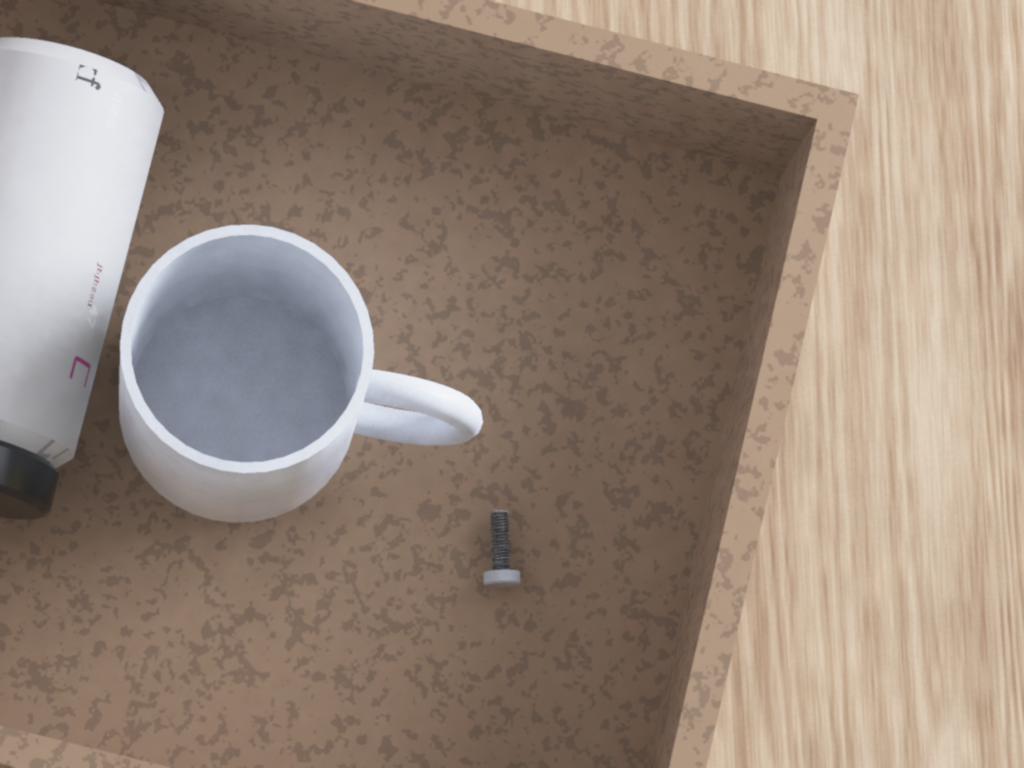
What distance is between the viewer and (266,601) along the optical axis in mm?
1369

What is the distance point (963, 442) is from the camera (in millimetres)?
1402

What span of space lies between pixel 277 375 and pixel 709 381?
0.137 metres

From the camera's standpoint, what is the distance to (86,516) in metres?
1.369

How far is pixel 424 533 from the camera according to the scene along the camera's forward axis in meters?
1.378

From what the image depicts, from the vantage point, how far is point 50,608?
1.362m

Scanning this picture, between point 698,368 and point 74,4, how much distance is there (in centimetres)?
22.9

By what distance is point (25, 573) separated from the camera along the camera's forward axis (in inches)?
53.69

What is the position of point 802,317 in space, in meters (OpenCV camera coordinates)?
(0.087, -0.020, 1.328)

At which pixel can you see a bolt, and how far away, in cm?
(500, 553), 137.0 cm

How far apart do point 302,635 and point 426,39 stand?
0.618 feet

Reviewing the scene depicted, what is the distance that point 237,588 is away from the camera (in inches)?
53.89

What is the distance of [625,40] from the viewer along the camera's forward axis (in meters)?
1.339

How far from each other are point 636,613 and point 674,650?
0.060 feet

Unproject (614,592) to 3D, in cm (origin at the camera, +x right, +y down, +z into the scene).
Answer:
(3.2, 6.5, 138.0)
